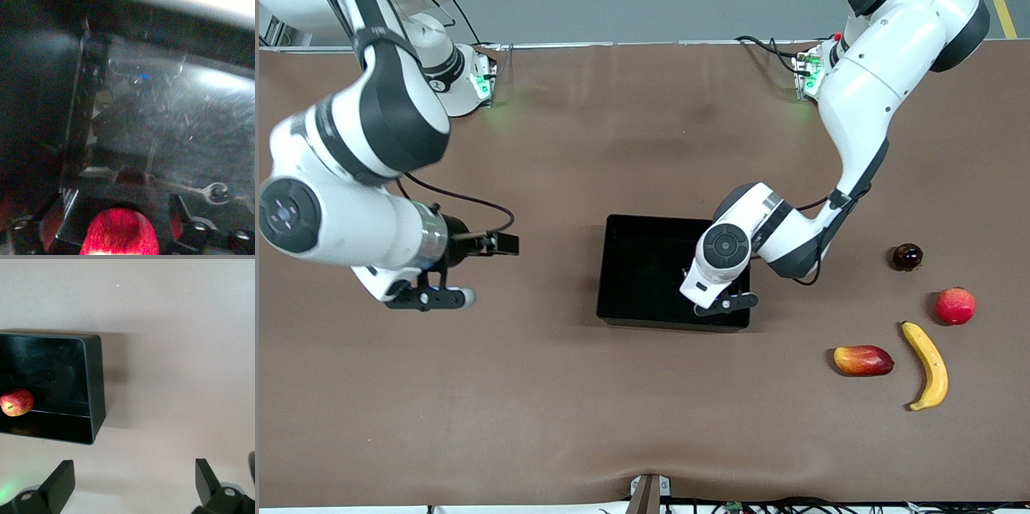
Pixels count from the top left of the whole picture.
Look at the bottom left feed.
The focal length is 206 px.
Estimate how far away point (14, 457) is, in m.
0.667
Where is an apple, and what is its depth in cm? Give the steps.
Location: (16, 403)
Edges: (12, 391), (22, 414)
Size in the image = sqrt((22 - 12)**2 + (414 - 391)**2) = 25 px
True size ~ 6.3 cm
Depth = focal length * true size / size in the image = 206 * 6.3 / 25 = 51.9 cm
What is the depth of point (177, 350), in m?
0.458
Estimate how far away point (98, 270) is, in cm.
42.4
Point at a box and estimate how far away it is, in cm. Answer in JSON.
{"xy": [92, 386], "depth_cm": 41.8}
